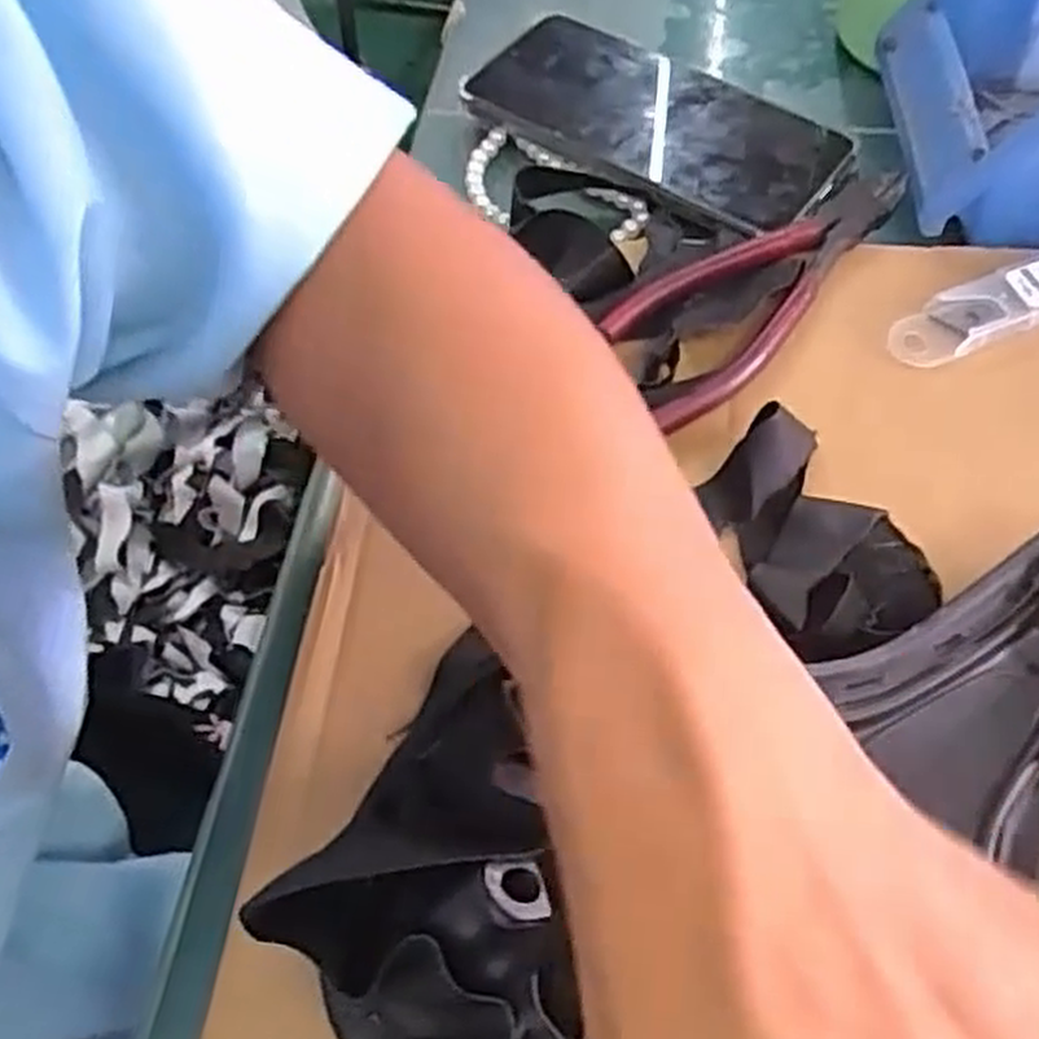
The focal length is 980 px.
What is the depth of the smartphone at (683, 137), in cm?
41.0
